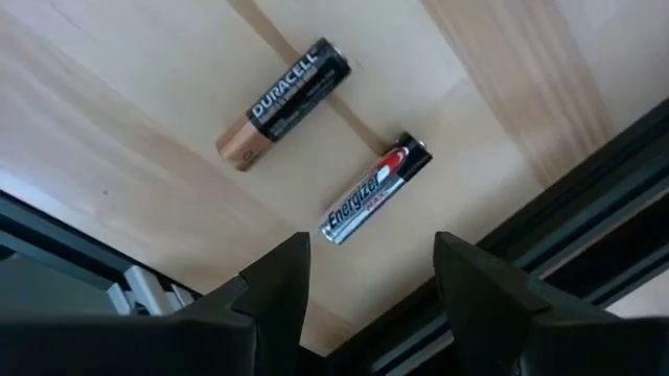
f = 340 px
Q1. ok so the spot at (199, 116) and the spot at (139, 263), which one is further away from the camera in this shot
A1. spot at (139, 263)

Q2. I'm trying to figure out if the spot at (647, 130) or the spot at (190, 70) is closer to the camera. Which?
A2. spot at (190, 70)

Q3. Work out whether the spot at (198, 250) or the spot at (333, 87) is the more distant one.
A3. spot at (198, 250)

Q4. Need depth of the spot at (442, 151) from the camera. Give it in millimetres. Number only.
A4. 131

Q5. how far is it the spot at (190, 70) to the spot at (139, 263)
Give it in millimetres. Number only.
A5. 83

